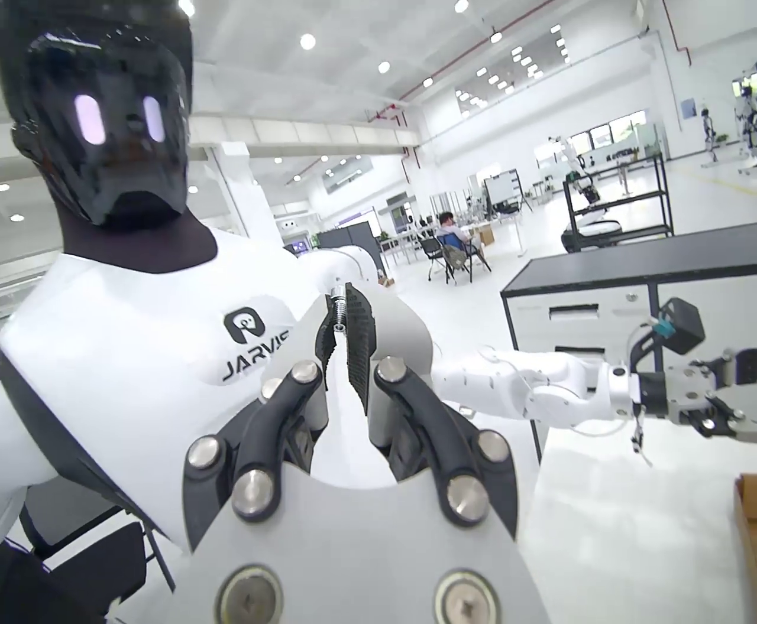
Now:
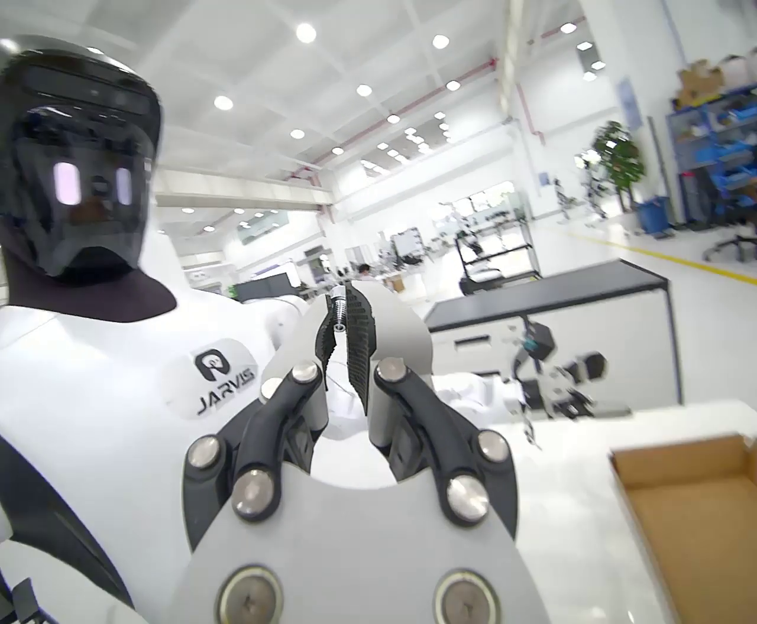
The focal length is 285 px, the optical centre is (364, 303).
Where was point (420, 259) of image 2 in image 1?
[516, 207]
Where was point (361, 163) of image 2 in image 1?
[455, 95]
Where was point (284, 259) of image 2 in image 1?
[366, 208]
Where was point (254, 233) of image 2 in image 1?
[338, 181]
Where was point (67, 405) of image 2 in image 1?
[95, 359]
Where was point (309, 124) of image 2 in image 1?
[396, 54]
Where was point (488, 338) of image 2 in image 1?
[596, 308]
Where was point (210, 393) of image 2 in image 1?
[239, 358]
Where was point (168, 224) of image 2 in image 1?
[261, 175]
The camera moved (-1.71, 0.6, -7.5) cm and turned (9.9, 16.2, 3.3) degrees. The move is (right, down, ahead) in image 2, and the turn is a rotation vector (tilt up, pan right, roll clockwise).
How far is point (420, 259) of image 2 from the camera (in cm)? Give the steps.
In image 1: (516, 207)
Lens distortion: small
Without the rotation = (516, 207) rotated by (-9.9, -16.2, -3.3) degrees = (416, 261)
Parallax in x = 416 − 420 = -4 px, too small to triangulate
Depth ≈ 511.6 cm
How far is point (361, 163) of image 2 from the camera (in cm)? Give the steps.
In image 1: (455, 95)
Lens distortion: too large to triangulate
Depth ≈ 669.6 cm
